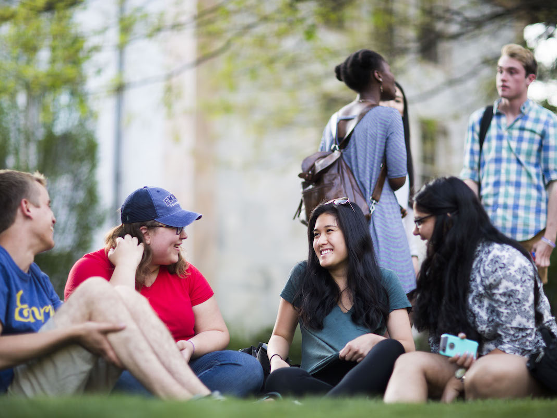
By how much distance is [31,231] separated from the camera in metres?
3.24

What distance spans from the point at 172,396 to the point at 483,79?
8.73 meters

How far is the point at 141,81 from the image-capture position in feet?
33.1

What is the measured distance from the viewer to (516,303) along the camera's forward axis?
3.42 metres

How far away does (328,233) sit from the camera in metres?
4.11

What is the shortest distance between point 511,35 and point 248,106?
16.6 ft

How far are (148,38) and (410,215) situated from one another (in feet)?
18.8

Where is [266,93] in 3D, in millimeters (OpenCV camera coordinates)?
(-222, -2130, 12601)

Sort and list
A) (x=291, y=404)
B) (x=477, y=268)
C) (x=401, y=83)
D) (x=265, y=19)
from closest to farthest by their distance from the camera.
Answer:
(x=291, y=404) → (x=477, y=268) → (x=265, y=19) → (x=401, y=83)

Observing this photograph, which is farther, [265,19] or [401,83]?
[401,83]

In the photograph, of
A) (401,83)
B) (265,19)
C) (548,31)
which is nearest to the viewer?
(548,31)

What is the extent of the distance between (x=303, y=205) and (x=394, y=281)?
3.61ft

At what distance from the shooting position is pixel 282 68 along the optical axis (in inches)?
480

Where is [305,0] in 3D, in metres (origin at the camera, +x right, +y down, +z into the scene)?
(0.36, -2.72, 8.90)

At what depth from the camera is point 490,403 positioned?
297cm

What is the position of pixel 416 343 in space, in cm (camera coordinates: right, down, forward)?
(194, 189, 951)

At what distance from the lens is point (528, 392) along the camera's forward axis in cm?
335

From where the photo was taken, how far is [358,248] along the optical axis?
4.09 metres

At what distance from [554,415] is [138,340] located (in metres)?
1.73

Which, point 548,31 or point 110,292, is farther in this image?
point 548,31

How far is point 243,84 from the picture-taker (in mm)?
12750

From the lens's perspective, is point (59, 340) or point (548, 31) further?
point (548, 31)

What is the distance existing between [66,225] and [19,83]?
275 centimetres
